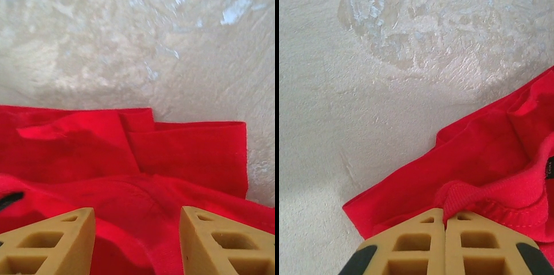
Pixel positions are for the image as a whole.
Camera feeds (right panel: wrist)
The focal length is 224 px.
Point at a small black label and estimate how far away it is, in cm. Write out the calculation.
Position in the image: (552, 165)
Edges: (552, 156), (552, 178)
Size in pixels = 178 − 156 = 22 px
Actual size ≈ 1.3 cm
Depth = focal length × actual size / size in pixels = 224 × 1.3 / 22 = 13.2 cm
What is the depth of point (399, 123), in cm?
14.7
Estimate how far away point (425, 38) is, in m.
0.16
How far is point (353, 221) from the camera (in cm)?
12.7
